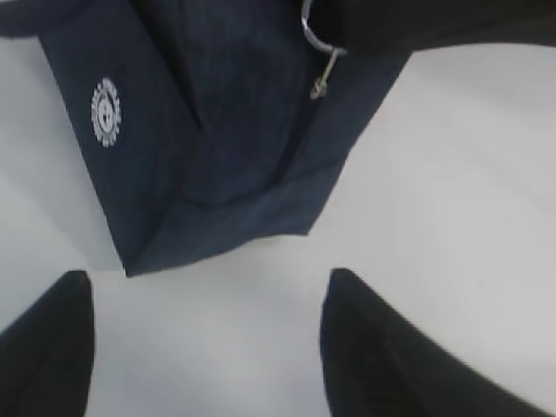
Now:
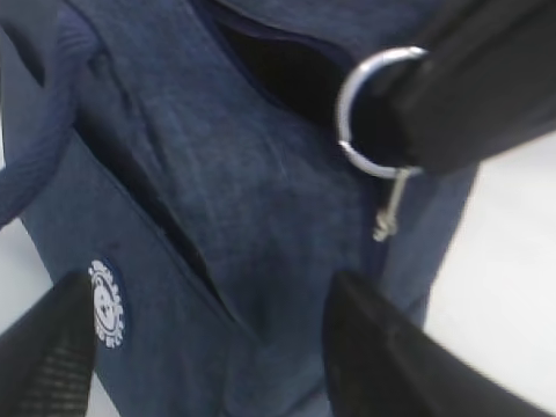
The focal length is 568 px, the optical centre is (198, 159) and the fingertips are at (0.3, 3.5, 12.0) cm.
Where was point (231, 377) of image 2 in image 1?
[191, 171]
